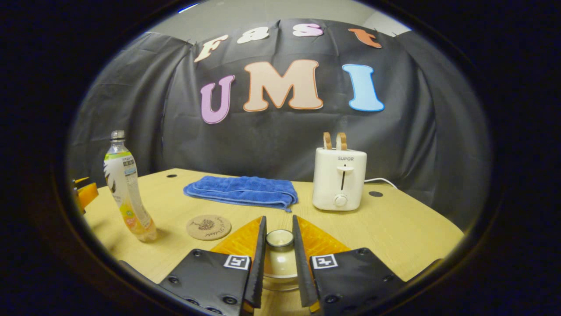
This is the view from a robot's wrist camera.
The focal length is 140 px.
Camera distance of the surface at x=365, y=147? No need to be exact.
Answer: 56 centimeters
Checking: how far is the surface at x=314, y=235 from my camera right now? No need to be exact.
Answer: 10 centimeters
Tell me the distance from the viewpoint to the surface at x=337, y=149. No need to be exact.
Answer: 45 centimeters
